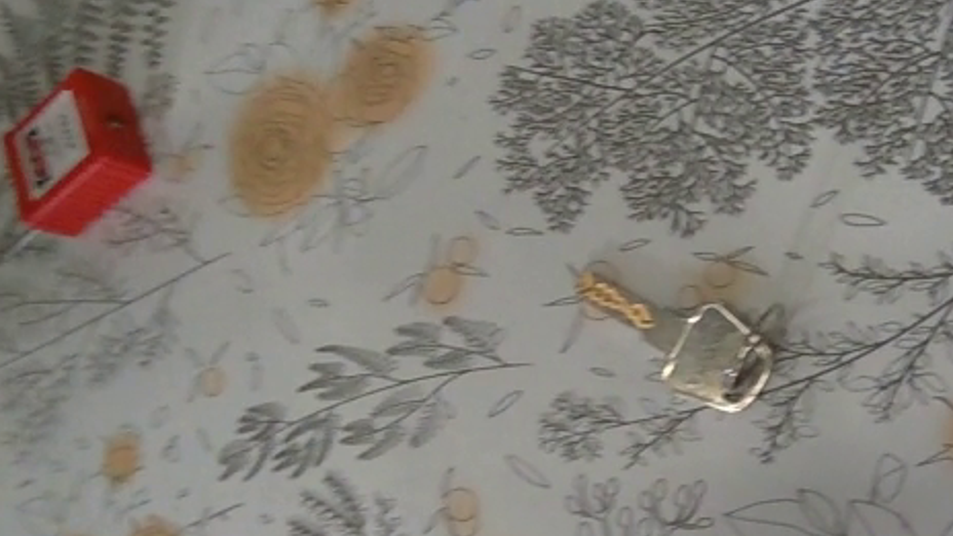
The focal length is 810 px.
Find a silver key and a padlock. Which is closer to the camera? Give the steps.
Silver key: at (715, 358), depth ≈ 18.9 cm
Padlock: at (74, 157), depth ≈ 26.5 cm
Depths: 18.9 < 26.5
Closer: silver key
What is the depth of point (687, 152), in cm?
19.6
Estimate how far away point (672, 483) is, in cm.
19.1
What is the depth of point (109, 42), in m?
0.29
